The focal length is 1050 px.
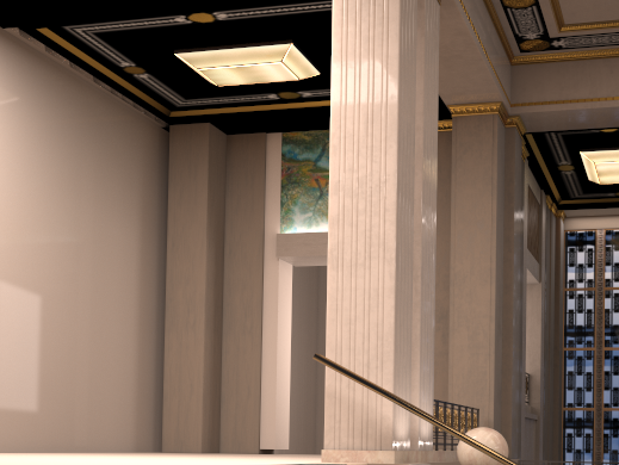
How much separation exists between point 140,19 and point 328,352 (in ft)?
19.4

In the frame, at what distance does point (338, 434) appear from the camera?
10.1 m

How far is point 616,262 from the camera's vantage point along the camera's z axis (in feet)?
75.5

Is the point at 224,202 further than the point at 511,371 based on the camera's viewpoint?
Yes

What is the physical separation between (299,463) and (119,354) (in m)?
7.46

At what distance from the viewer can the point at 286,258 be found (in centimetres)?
1771

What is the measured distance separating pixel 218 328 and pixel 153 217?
6.83ft

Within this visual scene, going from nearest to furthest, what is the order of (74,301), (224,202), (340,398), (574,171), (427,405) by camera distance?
(340,398), (427,405), (74,301), (224,202), (574,171)

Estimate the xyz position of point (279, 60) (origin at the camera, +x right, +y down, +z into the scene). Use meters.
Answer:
(-0.38, -2.28, 14.87)

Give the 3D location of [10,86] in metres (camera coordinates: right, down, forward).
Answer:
(-3.81, -1.81, 14.35)

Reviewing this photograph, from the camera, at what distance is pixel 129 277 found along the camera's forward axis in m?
16.8

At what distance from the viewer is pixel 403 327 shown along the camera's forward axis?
34.4 feet

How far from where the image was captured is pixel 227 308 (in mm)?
17854

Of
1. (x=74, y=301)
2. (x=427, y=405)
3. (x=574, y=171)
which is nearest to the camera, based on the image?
(x=427, y=405)

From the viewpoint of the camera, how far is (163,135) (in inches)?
720

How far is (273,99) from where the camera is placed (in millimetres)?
17043

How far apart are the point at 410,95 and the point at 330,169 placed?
119 centimetres

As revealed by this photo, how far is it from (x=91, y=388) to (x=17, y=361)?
5.95 feet

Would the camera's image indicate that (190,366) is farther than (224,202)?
No

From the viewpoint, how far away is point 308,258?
17.7 m

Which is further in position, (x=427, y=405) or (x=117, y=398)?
(x=117, y=398)

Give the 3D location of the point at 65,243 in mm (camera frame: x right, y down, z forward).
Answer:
(-3408, 189, 15224)

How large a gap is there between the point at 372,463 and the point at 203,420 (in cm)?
740
